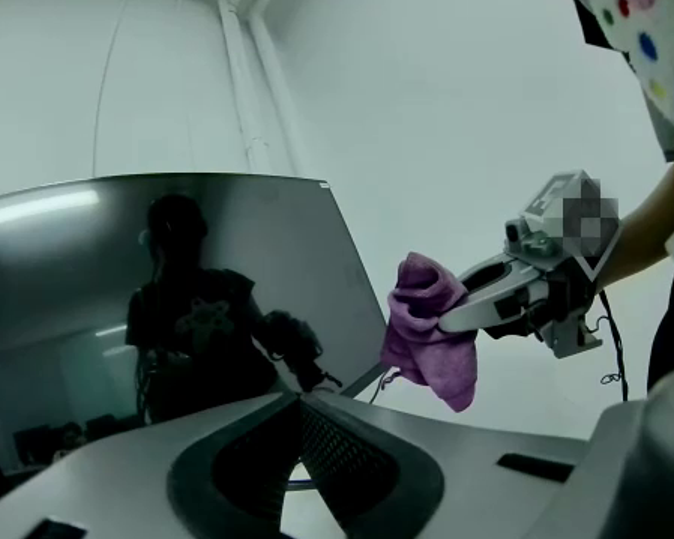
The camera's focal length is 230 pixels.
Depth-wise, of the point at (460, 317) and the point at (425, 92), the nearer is the point at (460, 317).
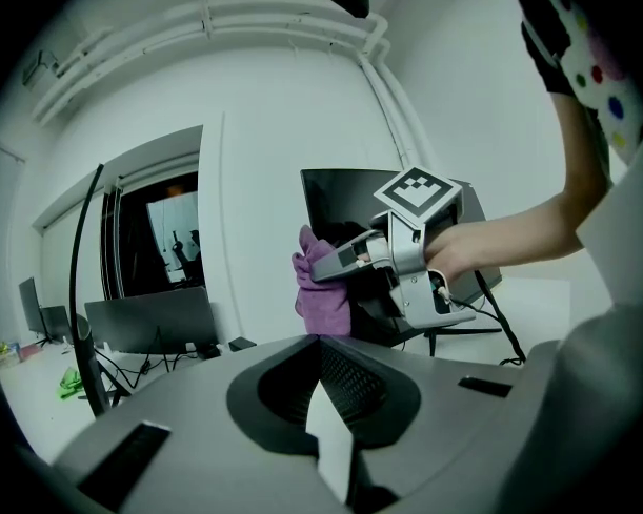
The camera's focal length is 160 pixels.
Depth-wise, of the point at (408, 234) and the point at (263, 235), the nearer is the point at (408, 234).
